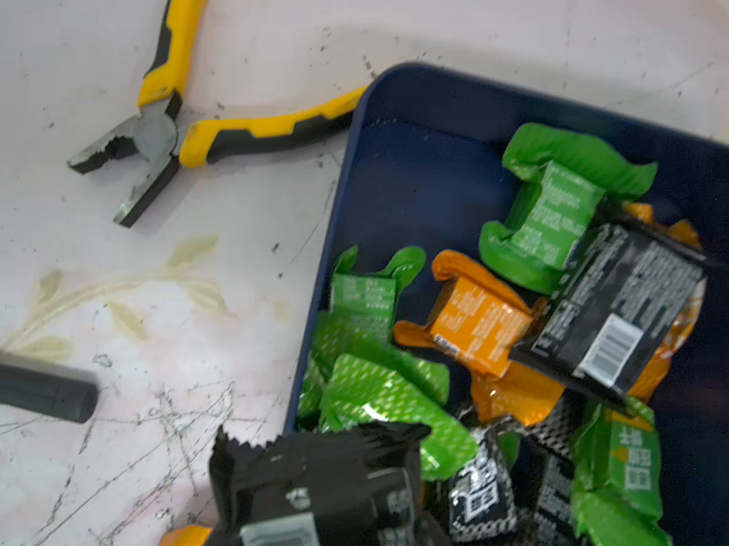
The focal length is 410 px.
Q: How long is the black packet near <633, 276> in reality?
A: about 7.6 centimetres
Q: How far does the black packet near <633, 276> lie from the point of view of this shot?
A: about 18.1 centimetres
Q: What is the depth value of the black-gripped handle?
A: about 20.1 centimetres
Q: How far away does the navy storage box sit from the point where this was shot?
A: about 21.3 centimetres
